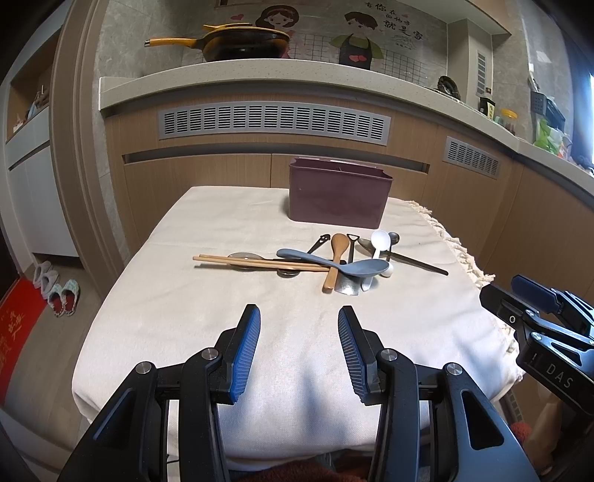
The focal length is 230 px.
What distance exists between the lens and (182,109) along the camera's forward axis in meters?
0.430

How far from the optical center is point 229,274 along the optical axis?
11.33 inches

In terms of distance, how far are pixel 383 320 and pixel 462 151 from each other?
615mm

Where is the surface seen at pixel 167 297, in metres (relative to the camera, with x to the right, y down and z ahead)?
(-0.158, 0.058, 0.242)

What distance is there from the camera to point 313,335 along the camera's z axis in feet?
0.724

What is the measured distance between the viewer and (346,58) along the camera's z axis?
2.532 ft

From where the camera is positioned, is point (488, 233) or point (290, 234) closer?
point (290, 234)

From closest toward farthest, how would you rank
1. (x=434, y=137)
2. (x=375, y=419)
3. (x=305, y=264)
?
(x=375, y=419) → (x=305, y=264) → (x=434, y=137)

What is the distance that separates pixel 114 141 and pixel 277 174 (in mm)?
500

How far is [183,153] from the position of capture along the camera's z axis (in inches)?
19.71

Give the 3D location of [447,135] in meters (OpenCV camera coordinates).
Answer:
(0.429, -0.328, 0.488)

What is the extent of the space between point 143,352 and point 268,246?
0.233 m

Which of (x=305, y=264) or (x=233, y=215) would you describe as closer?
(x=305, y=264)

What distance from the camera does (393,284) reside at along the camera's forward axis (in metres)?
0.294

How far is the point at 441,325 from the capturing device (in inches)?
9.14

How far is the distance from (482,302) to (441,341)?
116mm

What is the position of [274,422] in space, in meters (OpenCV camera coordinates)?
(-0.018, 0.137, 0.144)

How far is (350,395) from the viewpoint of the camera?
6.57 inches

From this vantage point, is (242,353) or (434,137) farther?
(434,137)

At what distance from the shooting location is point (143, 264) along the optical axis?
0.285 meters

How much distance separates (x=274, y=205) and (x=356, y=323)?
408 millimetres

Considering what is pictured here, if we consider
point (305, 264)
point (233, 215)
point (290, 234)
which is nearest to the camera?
point (305, 264)

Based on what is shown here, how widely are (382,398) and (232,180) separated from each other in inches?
22.55
